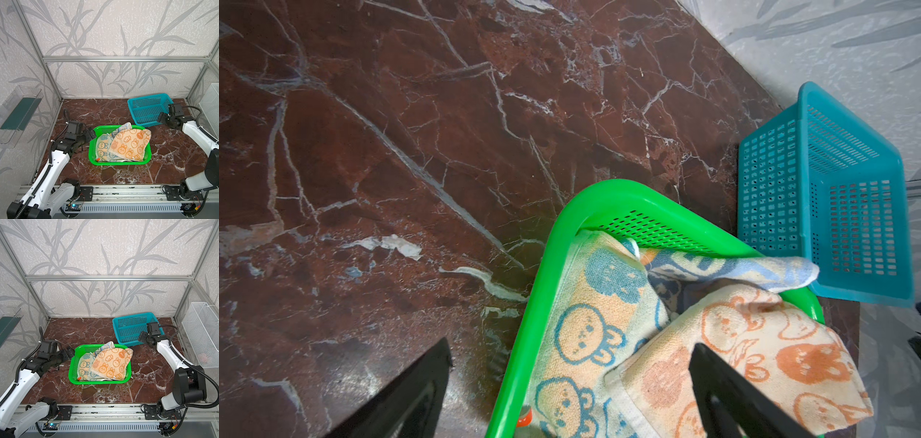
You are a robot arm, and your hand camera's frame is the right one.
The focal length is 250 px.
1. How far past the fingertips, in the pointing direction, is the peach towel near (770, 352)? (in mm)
123
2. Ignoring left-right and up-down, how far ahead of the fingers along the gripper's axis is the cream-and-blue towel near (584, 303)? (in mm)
107
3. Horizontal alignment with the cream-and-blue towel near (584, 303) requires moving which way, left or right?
right
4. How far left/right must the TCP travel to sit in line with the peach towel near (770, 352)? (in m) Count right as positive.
0.231
